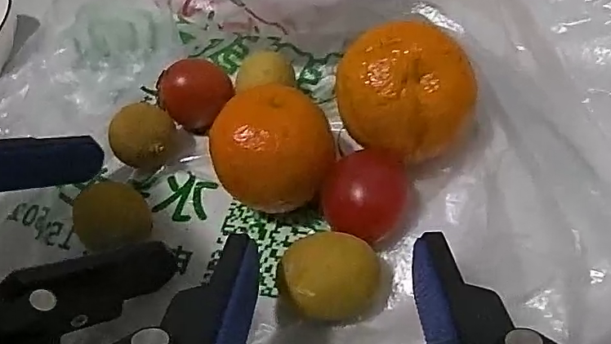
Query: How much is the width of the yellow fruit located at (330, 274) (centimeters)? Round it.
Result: 3
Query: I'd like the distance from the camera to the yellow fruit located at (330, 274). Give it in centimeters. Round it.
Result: 12
